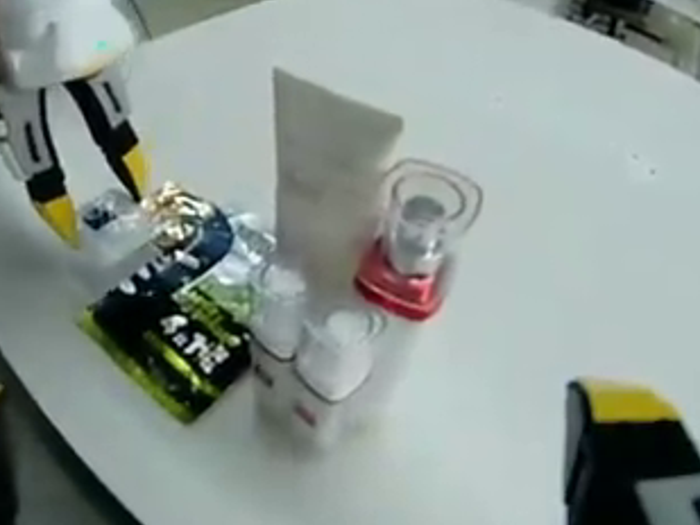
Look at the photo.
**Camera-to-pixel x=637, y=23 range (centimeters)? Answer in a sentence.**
From the viewpoint of this photo, pixel x=637, y=23 is 245.4 centimetres away.

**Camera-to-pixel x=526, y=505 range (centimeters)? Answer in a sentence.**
From the viewpoint of this photo, pixel x=526, y=505 is 24.6 centimetres away.

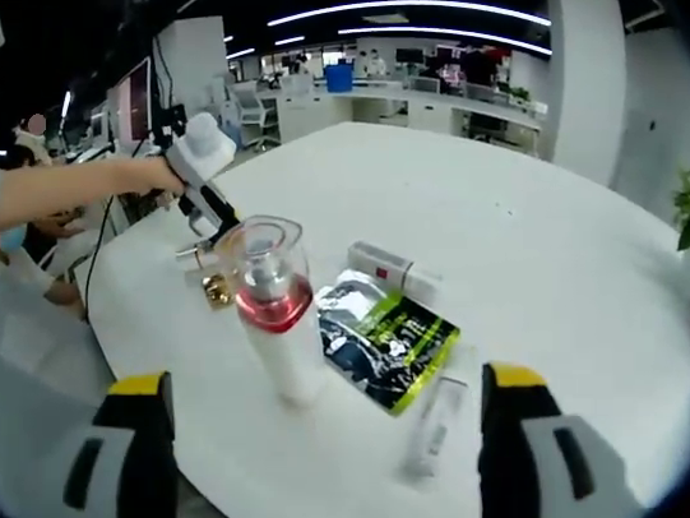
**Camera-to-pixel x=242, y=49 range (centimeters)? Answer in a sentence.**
From the viewpoint of this photo, pixel x=242, y=49 is 403.0 centimetres away.

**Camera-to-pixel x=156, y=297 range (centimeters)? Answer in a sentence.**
From the viewpoint of this photo, pixel x=156, y=297 is 30.5 centimetres away.

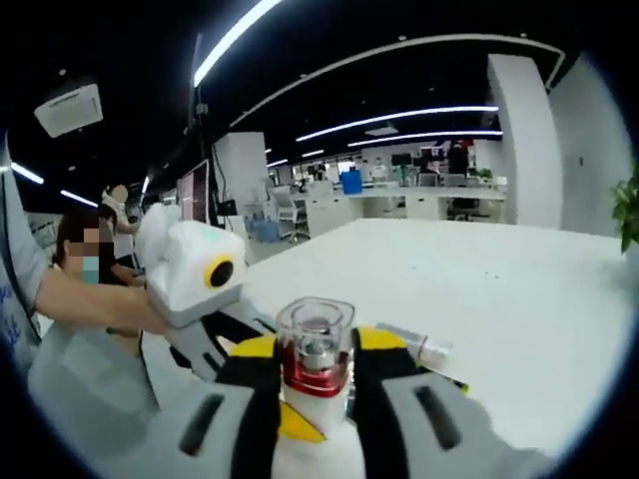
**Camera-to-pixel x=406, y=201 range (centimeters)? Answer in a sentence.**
From the viewpoint of this photo, pixel x=406, y=201 is 215.9 centimetres away.

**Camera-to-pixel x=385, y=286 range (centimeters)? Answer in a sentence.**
From the viewpoint of this photo, pixel x=385, y=286 is 43.6 centimetres away.

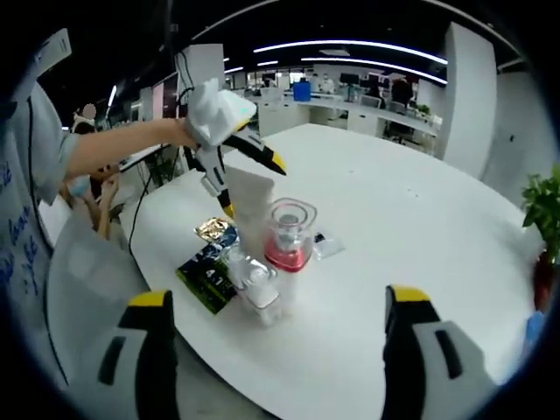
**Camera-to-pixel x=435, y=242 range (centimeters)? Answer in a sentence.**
From the viewpoint of this photo, pixel x=435, y=242 is 29.0 centimetres away.

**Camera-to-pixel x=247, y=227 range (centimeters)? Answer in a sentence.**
From the viewpoint of this photo, pixel x=247, y=227 is 17.8 centimetres away.

